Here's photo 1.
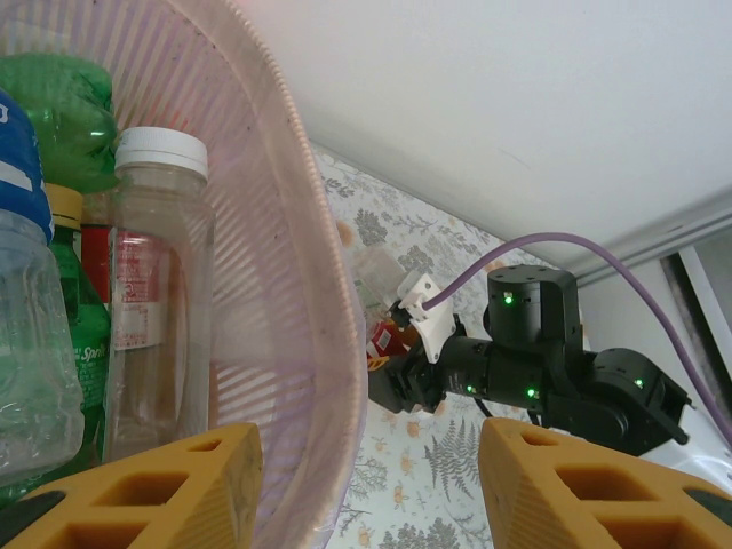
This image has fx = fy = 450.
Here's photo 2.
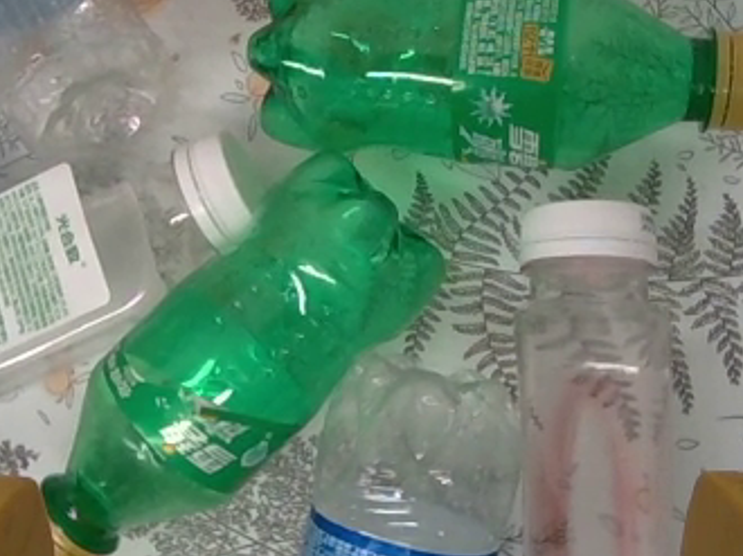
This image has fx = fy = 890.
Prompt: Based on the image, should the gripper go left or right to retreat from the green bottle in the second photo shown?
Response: Left

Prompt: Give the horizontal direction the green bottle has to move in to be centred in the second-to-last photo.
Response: Right

